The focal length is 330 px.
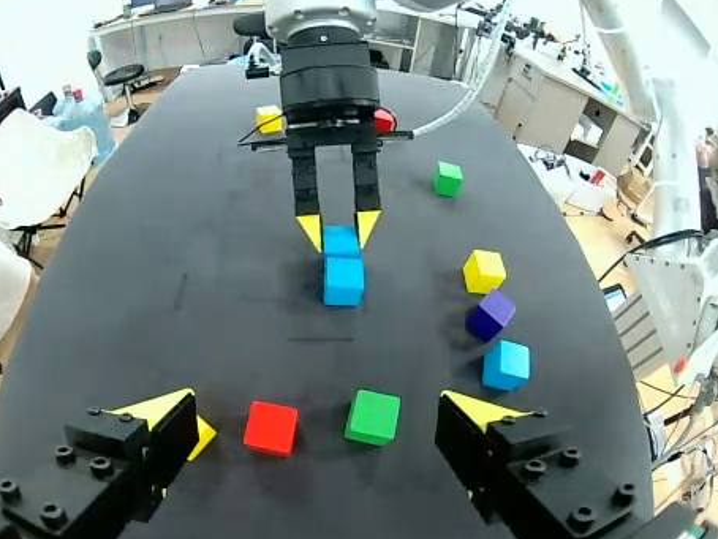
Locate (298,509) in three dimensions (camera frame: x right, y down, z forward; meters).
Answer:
(-0.036, 0.163, 0.180)

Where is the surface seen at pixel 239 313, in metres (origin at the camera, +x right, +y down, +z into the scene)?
(-0.100, 0.037, 0.266)

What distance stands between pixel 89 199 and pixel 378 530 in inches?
18.63

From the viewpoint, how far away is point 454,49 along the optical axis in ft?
7.555

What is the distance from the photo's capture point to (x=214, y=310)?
0.862 feet

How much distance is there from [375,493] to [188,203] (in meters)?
0.341

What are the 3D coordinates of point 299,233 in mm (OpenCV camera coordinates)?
(-60, -37, 332)

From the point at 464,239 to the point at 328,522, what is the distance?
0.310m

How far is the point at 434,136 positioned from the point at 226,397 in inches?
18.88

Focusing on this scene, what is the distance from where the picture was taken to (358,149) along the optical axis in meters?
0.262

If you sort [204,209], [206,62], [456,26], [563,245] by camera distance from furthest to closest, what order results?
[206,62], [456,26], [563,245], [204,209]

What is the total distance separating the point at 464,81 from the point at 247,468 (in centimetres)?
294.5

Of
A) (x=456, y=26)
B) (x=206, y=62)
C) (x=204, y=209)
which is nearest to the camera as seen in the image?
(x=204, y=209)

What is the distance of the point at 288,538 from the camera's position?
0.544 feet

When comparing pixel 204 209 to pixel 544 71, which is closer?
pixel 204 209

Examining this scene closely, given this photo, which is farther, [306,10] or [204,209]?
[204,209]

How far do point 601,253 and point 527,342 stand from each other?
1950mm

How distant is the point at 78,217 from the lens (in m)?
0.298

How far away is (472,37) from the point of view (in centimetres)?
208.4

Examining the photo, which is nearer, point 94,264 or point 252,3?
point 94,264

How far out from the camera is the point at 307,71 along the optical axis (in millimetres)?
196

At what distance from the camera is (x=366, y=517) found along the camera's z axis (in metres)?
0.184

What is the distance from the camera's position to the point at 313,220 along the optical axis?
0.933 ft
